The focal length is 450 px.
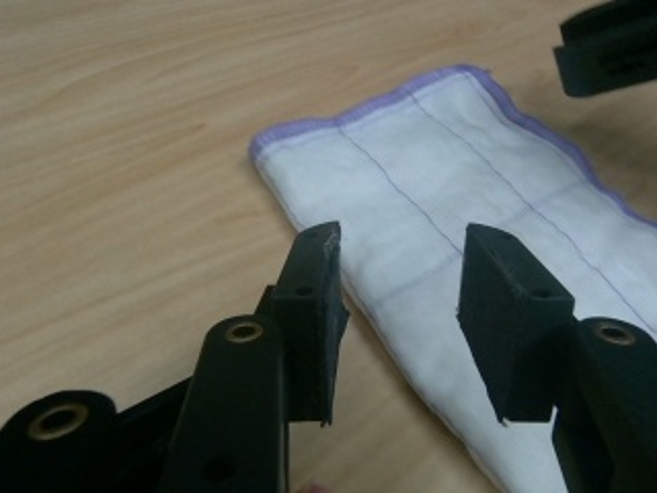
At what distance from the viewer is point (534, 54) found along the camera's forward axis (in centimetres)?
28.7

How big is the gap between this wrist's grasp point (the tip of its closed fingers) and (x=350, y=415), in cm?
5.6

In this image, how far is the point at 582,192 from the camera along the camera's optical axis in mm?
195

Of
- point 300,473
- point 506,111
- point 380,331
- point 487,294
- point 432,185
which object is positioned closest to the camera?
point 487,294

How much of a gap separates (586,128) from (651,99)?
0.220ft

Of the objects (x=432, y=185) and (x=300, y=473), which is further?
(x=432, y=185)

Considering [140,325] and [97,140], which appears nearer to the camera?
[140,325]

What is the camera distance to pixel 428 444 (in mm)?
137

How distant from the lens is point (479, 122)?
0.221 m

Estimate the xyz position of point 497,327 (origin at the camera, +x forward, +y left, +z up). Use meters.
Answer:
(0.079, -0.031, -0.015)

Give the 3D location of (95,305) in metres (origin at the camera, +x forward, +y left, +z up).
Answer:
(0.161, 0.081, -0.020)

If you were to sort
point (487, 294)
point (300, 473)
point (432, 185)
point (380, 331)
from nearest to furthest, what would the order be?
1. point (487, 294)
2. point (300, 473)
3. point (380, 331)
4. point (432, 185)

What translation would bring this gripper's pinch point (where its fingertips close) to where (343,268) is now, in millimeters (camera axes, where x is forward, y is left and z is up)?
(53, 12, 0)

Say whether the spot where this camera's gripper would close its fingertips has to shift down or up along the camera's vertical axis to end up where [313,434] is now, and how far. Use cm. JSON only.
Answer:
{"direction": "down", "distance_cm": 5.0}

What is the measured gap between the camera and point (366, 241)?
170 mm

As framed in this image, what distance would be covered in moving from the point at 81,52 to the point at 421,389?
25.1 centimetres

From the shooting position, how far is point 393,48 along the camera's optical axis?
0.278 metres

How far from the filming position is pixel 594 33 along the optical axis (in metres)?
0.187

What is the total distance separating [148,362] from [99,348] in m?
0.017

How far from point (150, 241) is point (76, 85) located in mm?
115

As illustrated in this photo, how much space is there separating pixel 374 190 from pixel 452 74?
0.093m

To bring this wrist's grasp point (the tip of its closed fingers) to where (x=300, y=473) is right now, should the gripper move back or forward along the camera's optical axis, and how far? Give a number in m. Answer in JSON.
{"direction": "forward", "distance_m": 0.019}

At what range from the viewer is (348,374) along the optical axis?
0.491 ft

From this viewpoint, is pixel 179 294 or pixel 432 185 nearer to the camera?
pixel 179 294

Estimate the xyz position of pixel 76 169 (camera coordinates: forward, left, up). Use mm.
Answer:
(200, 108, 33)

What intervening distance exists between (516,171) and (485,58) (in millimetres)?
117

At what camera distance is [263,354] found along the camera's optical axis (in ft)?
0.211
